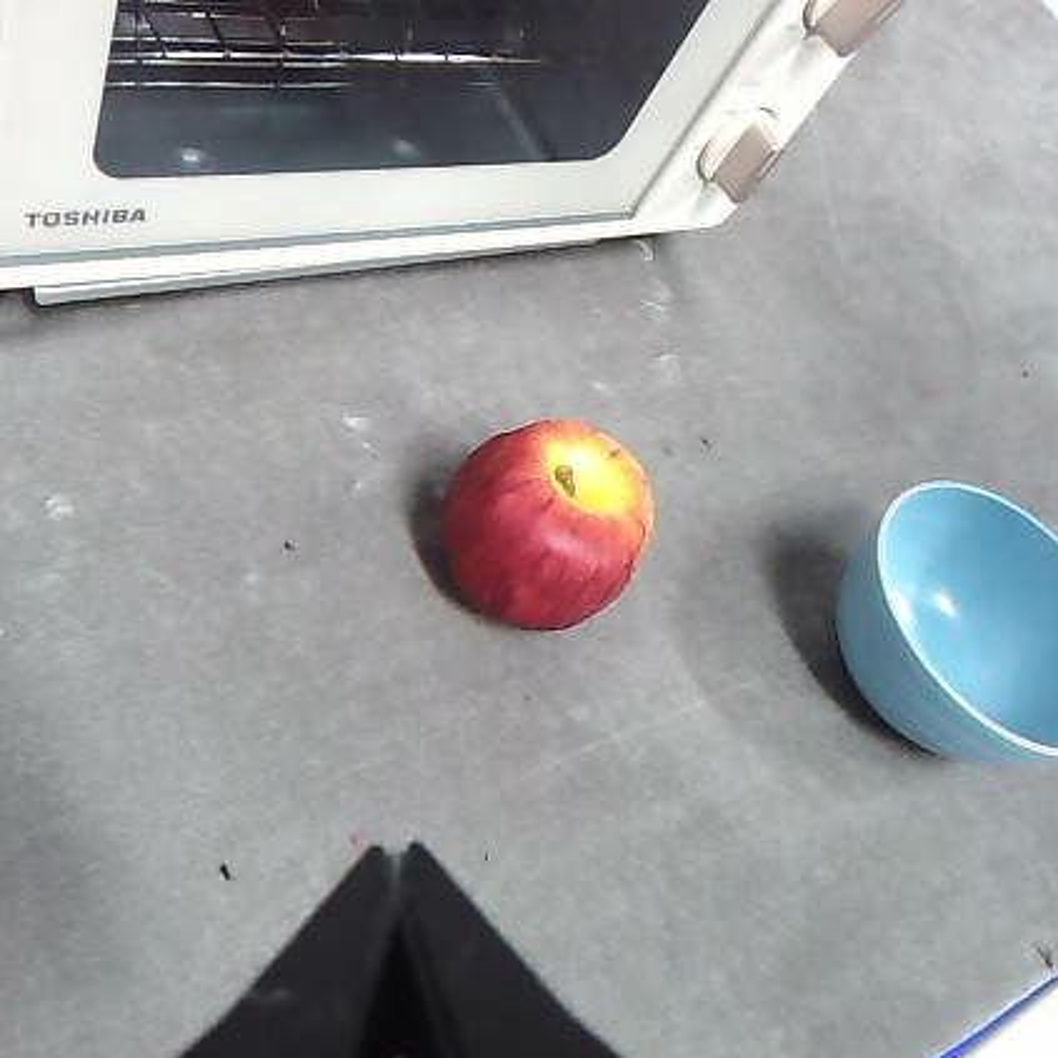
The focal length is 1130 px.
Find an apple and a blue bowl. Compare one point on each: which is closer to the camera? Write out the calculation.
Apple: pixel (549, 501), depth ≈ 38.6 cm
Blue bowl: pixel (976, 631), depth ≈ 50.0 cm
Comparison: 38.6 < 50.0
Closer: apple
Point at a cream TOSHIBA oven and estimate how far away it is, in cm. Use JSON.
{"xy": [106, 148], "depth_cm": 35.9}
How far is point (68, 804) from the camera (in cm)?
34.1
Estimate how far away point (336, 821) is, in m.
0.368
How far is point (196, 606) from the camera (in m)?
0.389
